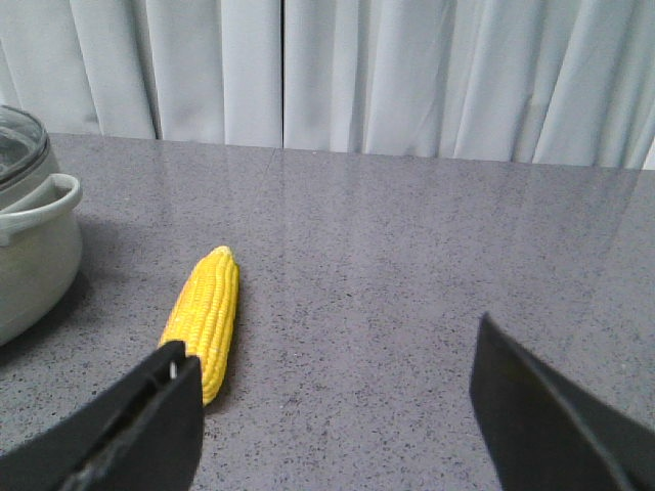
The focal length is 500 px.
In a horizontally flipped copy of this photo, is the corn to the right or left of the lid?
Left.
Measuring the gap starting at the gripper and ending at the lid, which direction would the ruler point, from the camera's view, left or right?
Left.
Would pushing the corn toward the gripper mean moving it rightward in the camera's view?
Yes.
